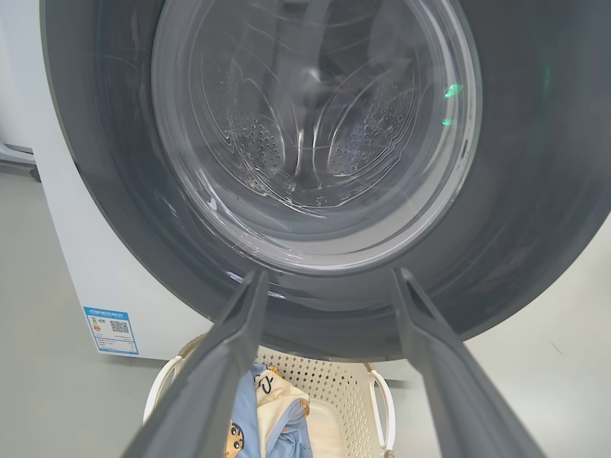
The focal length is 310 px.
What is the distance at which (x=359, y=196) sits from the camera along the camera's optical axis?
0.408 meters

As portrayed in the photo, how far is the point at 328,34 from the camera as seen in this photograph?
1.053ft

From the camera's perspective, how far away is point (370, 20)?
0.307 metres

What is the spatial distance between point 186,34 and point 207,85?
5.1cm

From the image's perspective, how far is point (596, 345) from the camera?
80.5cm

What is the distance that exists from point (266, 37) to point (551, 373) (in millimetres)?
913

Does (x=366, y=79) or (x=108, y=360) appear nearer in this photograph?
(x=366, y=79)

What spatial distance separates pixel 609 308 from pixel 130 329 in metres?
1.437

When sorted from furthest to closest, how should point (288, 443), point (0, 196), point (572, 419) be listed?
point (0, 196), point (572, 419), point (288, 443)

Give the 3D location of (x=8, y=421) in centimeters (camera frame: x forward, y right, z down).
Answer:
(43.6, -43.4, 28.0)

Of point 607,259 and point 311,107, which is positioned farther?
point 607,259

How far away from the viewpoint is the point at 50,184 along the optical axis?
37.6cm

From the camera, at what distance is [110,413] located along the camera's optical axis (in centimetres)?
47.3

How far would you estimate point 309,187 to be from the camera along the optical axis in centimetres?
41.9

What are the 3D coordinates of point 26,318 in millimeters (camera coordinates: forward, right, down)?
(592, -531, 170)

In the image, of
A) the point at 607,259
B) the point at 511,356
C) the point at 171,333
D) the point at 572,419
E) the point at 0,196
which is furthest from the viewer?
the point at 607,259

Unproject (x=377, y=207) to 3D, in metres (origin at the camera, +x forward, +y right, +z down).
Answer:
(0.396, 0.092, -0.026)

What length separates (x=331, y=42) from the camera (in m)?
0.326

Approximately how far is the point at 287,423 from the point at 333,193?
33.3 centimetres

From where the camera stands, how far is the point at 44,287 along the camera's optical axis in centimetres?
66.6

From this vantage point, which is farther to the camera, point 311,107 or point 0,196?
point 0,196

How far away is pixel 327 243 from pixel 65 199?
32.3 cm

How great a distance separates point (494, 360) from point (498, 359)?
0.057 ft
